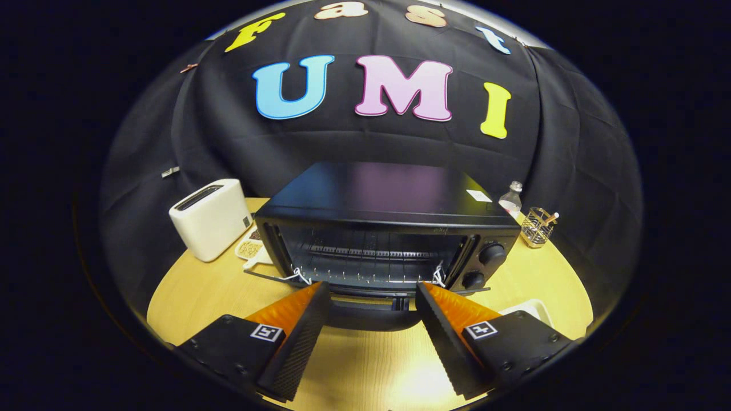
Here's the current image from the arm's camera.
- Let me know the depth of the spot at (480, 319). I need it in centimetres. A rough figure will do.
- 7 cm
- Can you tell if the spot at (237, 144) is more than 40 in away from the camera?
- No
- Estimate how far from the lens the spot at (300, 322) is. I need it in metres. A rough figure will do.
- 0.08 m
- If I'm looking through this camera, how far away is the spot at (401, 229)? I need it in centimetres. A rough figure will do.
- 19 cm
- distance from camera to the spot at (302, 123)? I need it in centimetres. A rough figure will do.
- 56 cm
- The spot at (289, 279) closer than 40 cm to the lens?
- Yes
